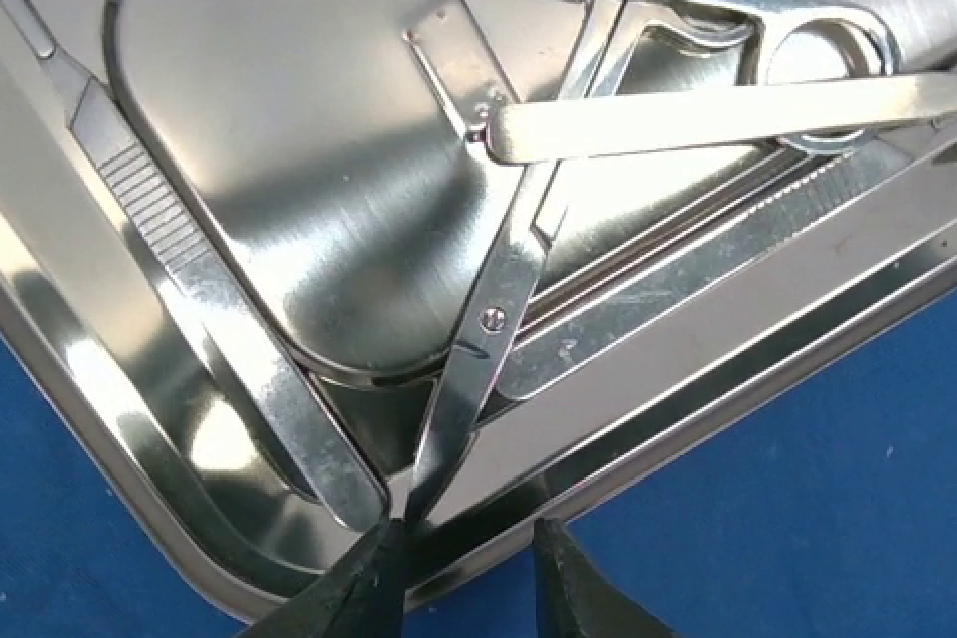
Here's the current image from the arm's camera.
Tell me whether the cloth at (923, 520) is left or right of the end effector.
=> right
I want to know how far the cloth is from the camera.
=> 0.168 meters
